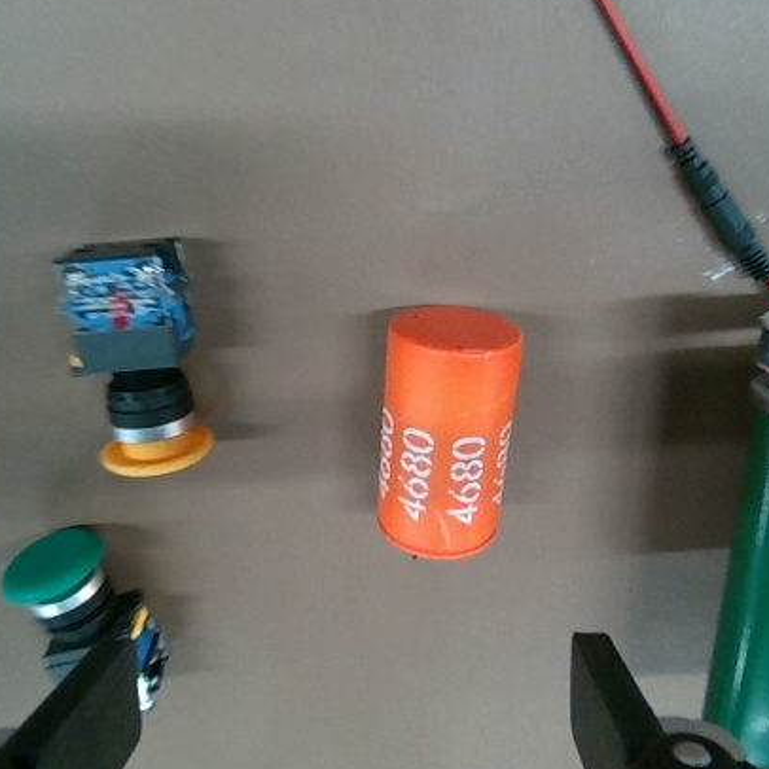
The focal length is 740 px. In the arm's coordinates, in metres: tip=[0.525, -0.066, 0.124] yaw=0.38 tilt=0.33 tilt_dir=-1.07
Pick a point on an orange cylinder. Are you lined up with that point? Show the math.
Orange cylinder: pixel (451, 357)
Where the gripper would land: (364, 396)
Offset right in the image ≈ 0.029 m
Offset up in the image ≈ 0.034 m
Image right, in the arm's axes = (cos(yaw), sin(yaw)) = (cos(0.38), sin(0.38)) = (0.929, 0.371)
Image up, in the arm's axes = (-sin(yaw), cos(yaw)) = (-0.371, 0.929)
Move = offset right × image right + offset up × image up = 0.029 × (0.929, 0.371) + 0.034 × (-0.371, 0.929) = (0.014, 0.042) m
New position = tip + move = (0.525, -0.066) + (0.014, 0.042) = (0.539, -0.024) m
Distance to move = √(0.014² + 0.042²) = 0.044 m
Lined up (within 0.02 m)? 0.044 ≥ 0.02, so no
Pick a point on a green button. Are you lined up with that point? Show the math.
Green button: pixel (52, 565)
Where the gripper would land: (364, 396)
Offset right in the image ≈ -0.123 m
Offset up in the image ≈ -0.057 m
Image right, in the arm's axes = (cos(yaw), sin(yaw)) = (cos(0.38), sin(0.38)) = (0.929, 0.371)
Image up, in the arm's axes = (-sin(yaw), cos(yaw)) = (-0.371, 0.929)
Move = offset right × image right + offset up × image up = -0.123 × (0.929, 0.371) + (-0.057) × (-0.371, 0.929) = (-0.093, -0.099) m
New position = tip + move = (0.525, -0.066) + (-0.093, -0.099) = (0.432, -0.165) m
Distance to move = √((-0.093)² + (-0.099)²) = 0.136 m
Lined up (within 0.02 m)? 0.136 ≥ 0.02, so no
